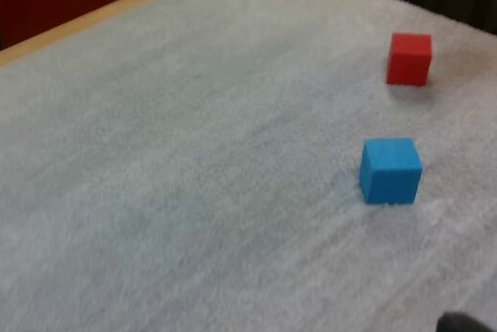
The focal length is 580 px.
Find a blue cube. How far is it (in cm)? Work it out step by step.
Location: (392, 167)
Opposite edges: (391, 139), (391, 204)
Apparent size = 204 - 139 = 65 px
Actual size ≈ 5.3 cm
Depth = focal length × actual size / apparent size = 580 × 5.3 / 65 = 47.3 cm
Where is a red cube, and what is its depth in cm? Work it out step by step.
Location: (411, 48)
Opposite edges: (408, 84), (411, 34)
Apparent size = √((411 - 408)² + (84 - 34)²) = 50 px
Actual size ≈ 5.4 cm
Depth = focal length × actual size / apparent size = 580 × 5.4 / 50 = 62.6 cm
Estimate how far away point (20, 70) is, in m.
0.66
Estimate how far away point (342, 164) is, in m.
0.52
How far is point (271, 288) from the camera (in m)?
0.43
